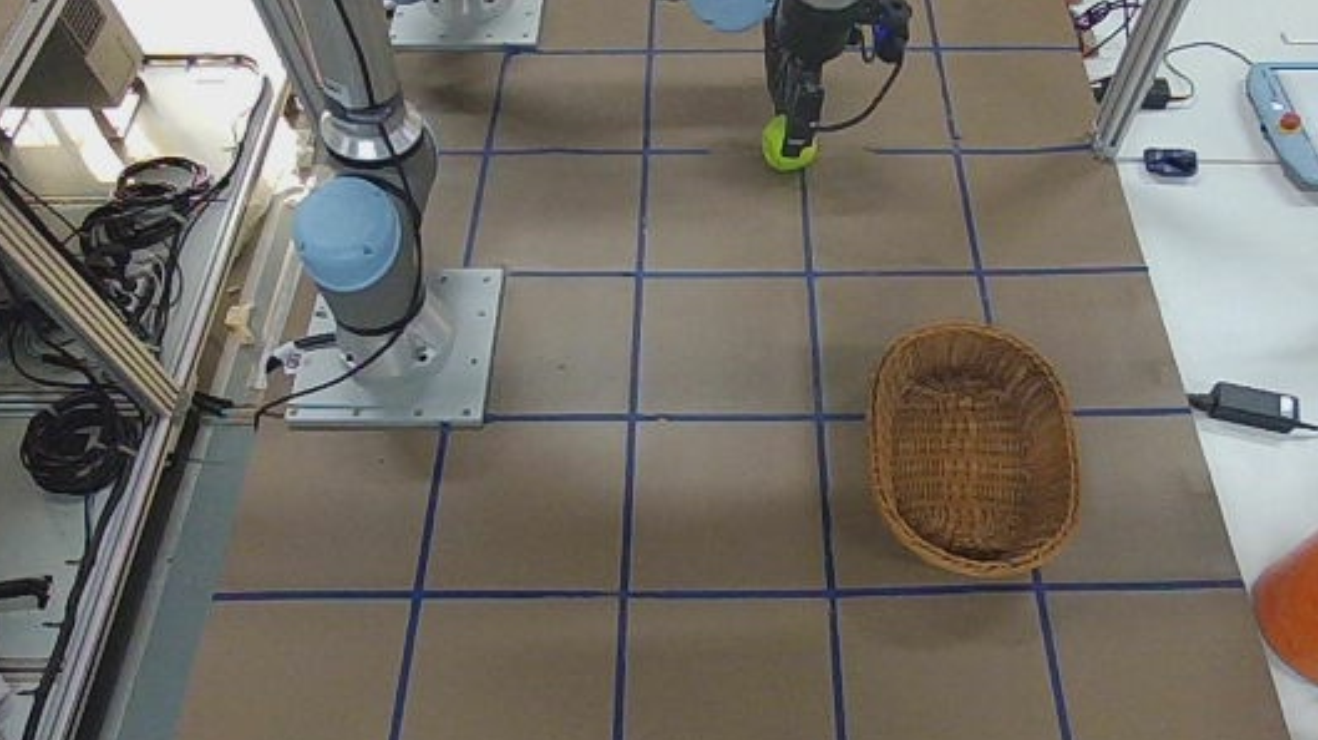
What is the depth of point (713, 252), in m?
1.32
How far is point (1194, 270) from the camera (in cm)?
139.9
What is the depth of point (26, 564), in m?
1.80
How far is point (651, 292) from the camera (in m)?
1.29
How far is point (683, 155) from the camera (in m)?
1.42
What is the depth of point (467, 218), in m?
1.35
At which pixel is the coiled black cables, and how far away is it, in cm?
(73, 444), 198.4 cm
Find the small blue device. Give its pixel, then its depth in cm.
(1167, 163), 149.4 cm
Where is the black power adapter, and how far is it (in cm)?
(1224, 402), 125.7 cm
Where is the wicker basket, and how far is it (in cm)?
(975, 444), 114.0 cm
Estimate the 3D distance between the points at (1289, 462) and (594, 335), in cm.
94.9
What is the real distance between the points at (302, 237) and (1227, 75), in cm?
154.4
